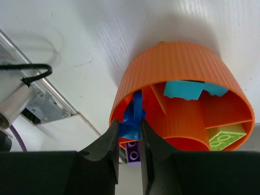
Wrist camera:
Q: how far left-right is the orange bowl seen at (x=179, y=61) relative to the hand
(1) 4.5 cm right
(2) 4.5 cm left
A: 1
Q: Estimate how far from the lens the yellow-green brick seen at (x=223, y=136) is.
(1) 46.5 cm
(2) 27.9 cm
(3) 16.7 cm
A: 3
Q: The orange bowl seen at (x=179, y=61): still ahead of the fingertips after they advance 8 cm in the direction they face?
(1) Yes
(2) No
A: 2
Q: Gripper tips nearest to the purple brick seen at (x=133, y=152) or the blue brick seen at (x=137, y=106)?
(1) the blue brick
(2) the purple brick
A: 1
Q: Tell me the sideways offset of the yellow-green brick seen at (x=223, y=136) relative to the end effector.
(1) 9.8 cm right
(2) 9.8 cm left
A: 1
